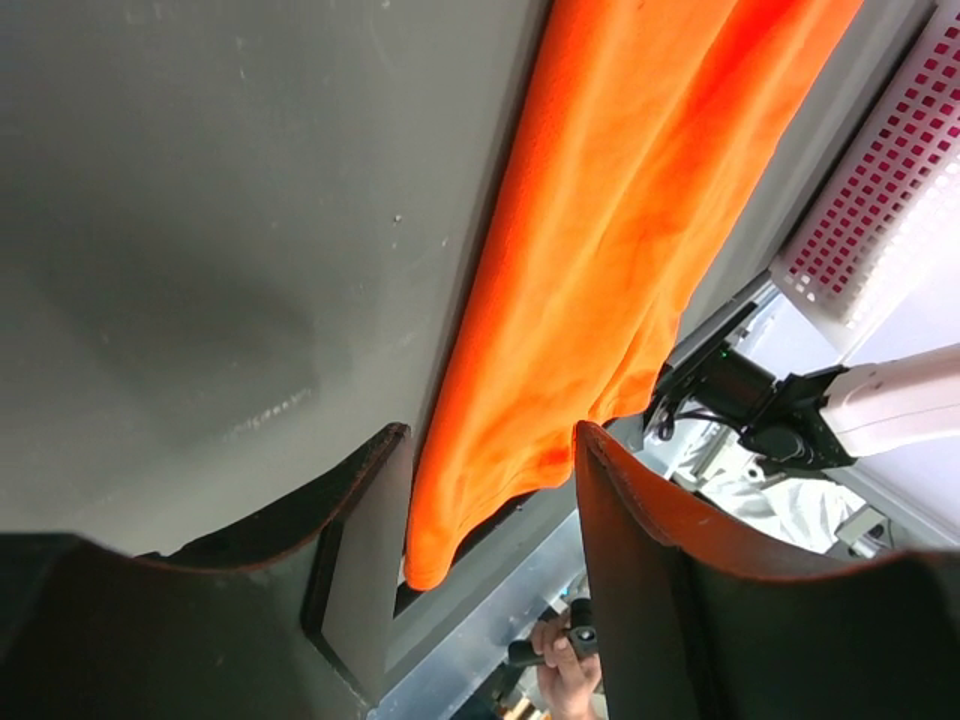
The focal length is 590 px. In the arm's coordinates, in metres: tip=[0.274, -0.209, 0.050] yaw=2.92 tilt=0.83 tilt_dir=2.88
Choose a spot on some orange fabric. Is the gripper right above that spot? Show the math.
Orange fabric: at (662, 101)
Going straight down, the gripper lands at: (391, 356)
Gap right in the picture ≈ 0.104 m
Gap up in the picture ≈ 0.039 m
Picture right, in the arm's axes = (cos(yaw), sin(yaw)) = (cos(2.92), sin(2.92)) = (-0.976, 0.220)
Picture up, in the arm's axes = (-sin(yaw), cos(yaw)) = (-0.220, -0.976)
Move = gap right × picture right + gap up × picture up = 0.104 × (-0.976, 0.220) + 0.039 × (-0.220, -0.976) = (-0.110, -0.015) m
Goal = tip + move = (0.274, -0.209) + (-0.110, -0.015) = (0.164, -0.224) m
Length of the move = √((-0.110)² + (-0.015)²) = 0.111 m
Lined up (within 0.02 m)? 0.111 ≥ 0.02, so no
